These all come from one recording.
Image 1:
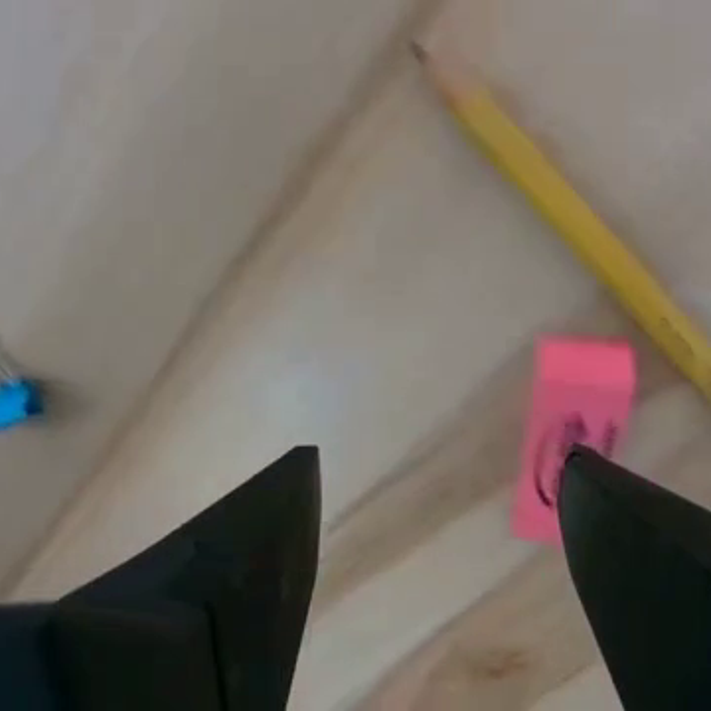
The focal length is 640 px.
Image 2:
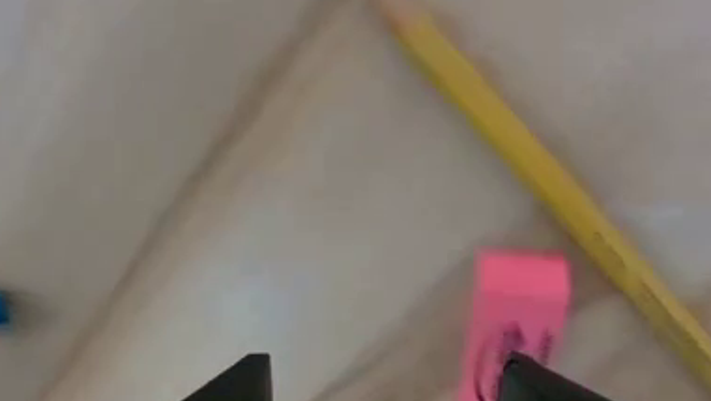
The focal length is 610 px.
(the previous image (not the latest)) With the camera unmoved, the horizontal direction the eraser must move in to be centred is left.
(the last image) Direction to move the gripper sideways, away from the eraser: left.
